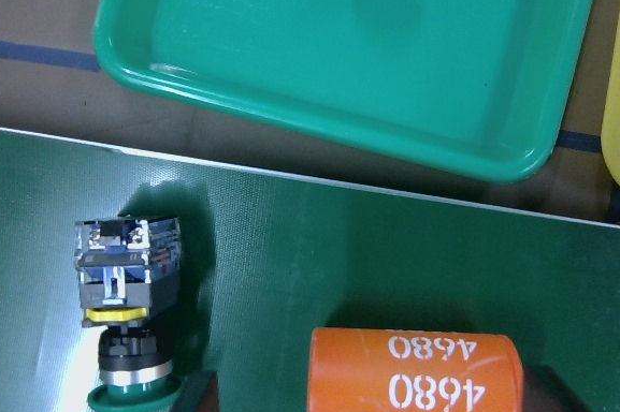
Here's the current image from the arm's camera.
Input: Estimate how much forward motion is left before the fingertips come level with the green tray at x=441, y=65.
A: 14 cm
B: 29 cm
C: 124 cm
D: 60 cm
Output: A
Input: Estimate the camera's range to the plain orange cylinder at x=388, y=390.
A: 9 cm
B: 16 cm
Output: B
Input: Sideways and up-down adjustment to point the claw at the green tray at x=441, y=65?
A: 5 cm right, 12 cm up
B: 5 cm left, 12 cm down
C: 5 cm right, 12 cm down
D: 5 cm left, 12 cm up
Output: A
